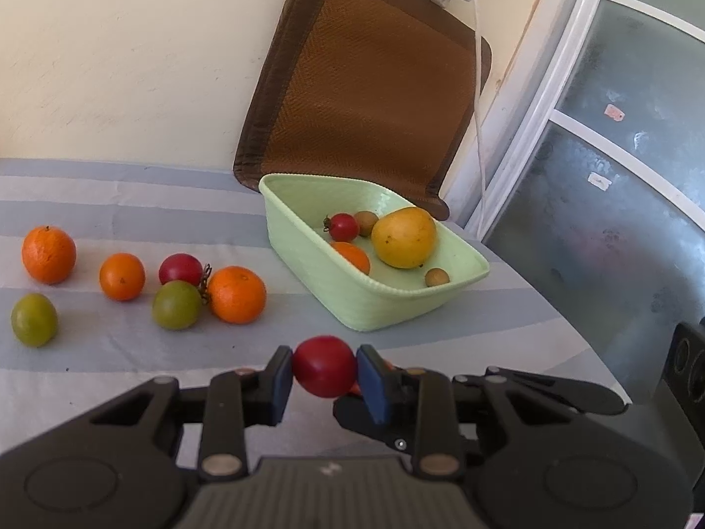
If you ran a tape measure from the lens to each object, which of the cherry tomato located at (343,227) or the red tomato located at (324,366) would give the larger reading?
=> The cherry tomato
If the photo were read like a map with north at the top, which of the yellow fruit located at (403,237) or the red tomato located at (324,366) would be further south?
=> The red tomato
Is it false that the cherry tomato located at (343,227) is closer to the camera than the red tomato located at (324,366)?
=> Yes
